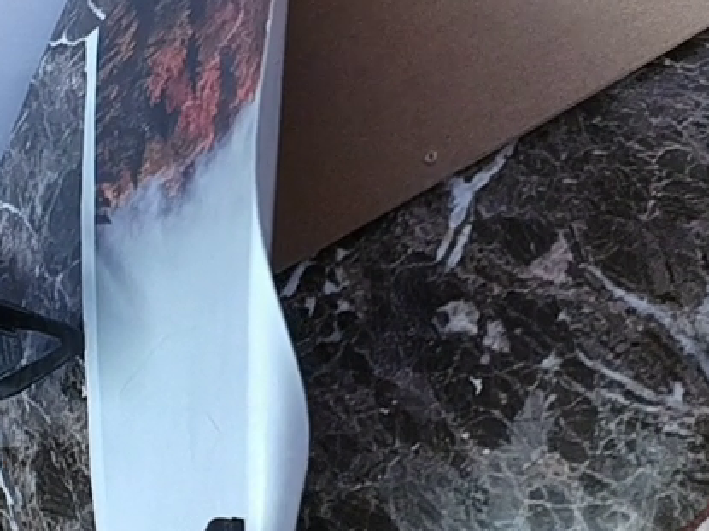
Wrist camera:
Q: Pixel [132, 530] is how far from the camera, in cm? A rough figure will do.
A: 27
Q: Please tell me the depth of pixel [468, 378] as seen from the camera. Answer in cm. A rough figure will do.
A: 18
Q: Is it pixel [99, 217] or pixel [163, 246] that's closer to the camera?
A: pixel [163, 246]
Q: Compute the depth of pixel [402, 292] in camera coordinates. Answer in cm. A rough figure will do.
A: 20
